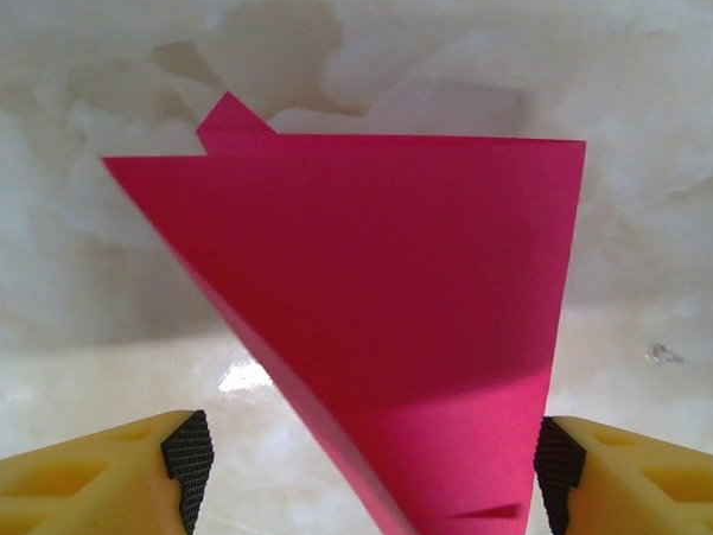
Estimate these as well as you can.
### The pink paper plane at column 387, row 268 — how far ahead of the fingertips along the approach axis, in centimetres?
3.1

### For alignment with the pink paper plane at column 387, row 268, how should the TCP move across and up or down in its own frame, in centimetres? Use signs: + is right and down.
[0.3, -2.2]

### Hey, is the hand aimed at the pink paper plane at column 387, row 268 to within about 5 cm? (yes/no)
yes

